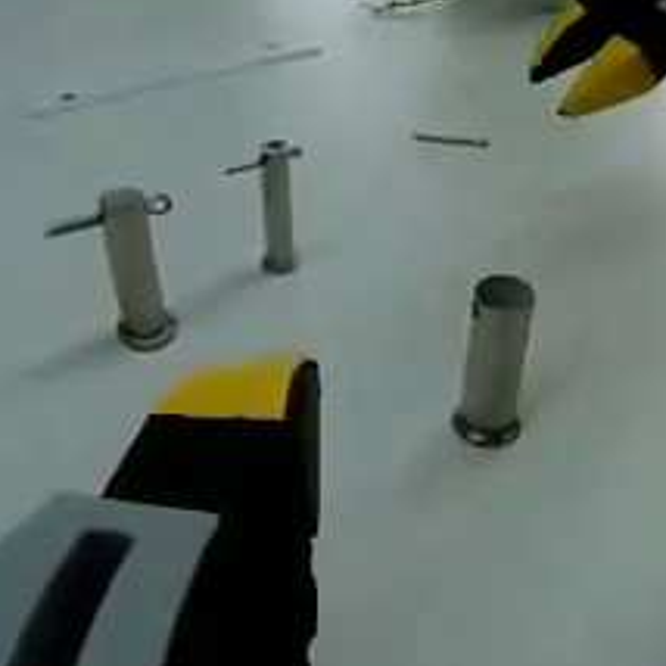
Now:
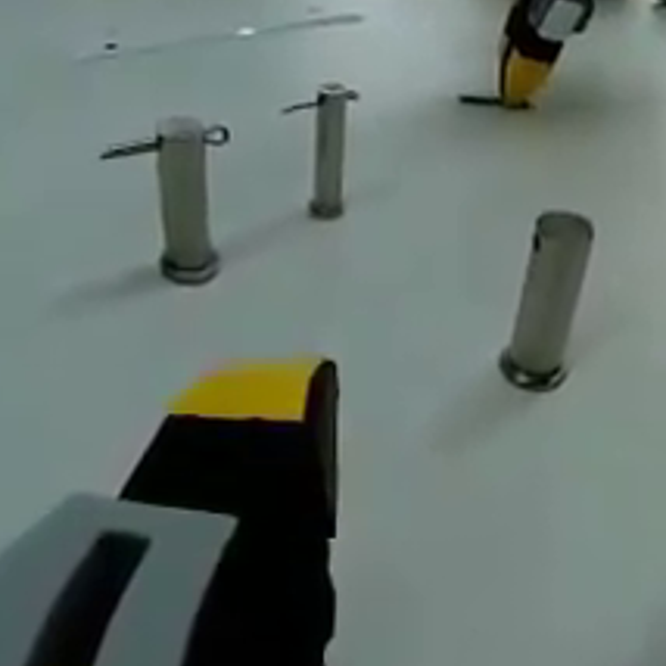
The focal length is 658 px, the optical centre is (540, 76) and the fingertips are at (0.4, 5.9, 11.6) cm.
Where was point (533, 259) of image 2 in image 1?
[474, 326]
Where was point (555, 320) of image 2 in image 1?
[504, 381]
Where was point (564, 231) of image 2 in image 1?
[505, 297]
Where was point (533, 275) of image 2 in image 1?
[476, 341]
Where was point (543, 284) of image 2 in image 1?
[487, 349]
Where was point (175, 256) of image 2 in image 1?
[130, 323]
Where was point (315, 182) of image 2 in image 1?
[266, 239]
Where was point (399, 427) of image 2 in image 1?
[364, 474]
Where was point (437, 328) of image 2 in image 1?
[393, 383]
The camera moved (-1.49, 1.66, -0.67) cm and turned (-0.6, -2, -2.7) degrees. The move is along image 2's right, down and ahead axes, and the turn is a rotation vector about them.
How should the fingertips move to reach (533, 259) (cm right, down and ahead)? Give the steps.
In image 1: (474, 326)
Lens distortion: too large to triangulate
Depth by eye ≈ 20.6 cm
Right of the camera ≈ -0.2 cm
Down from the camera ≈ 5.9 cm
From the fingertips = (right, down, depth) − fingertips = (-0.2, 5.9, 20.6) − (0.4, 5.9, 11.6) = (-0.6, 0.0, 9.0) cm
Between the fingers? no
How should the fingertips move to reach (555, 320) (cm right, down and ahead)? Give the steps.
In image 1: (504, 381)
Lens distortion: too large to triangulate
Depth by eye ≈ 21.0 cm
Right of the camera ≈ 0.5 cm
Down from the camera ≈ 8.2 cm
From the fingertips = (right, down, depth) − fingertips = (0.5, 8.2, 21.0) − (0.4, 5.9, 11.6) = (0.1, 2.3, 9.4) cm
Between the fingers? no
